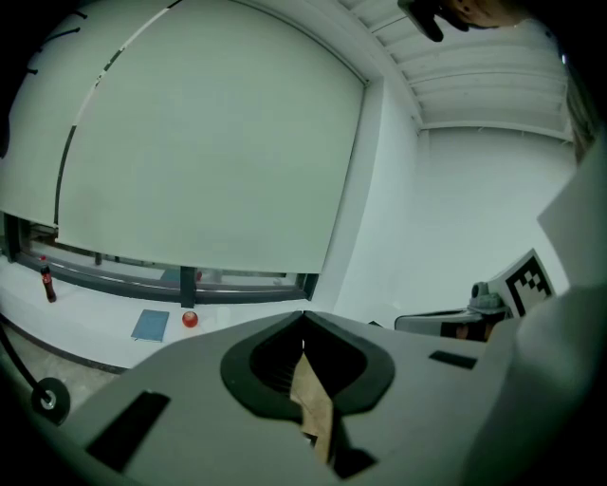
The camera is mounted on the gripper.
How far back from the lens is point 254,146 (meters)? 0.617 meters.
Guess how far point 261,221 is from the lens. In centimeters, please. 74.1 centimeters.
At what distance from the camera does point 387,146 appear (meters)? 0.922 meters.
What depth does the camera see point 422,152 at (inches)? 53.0 inches.
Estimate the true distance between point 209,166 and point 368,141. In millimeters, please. 1077 millimeters.
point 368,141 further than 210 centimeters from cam Nope.
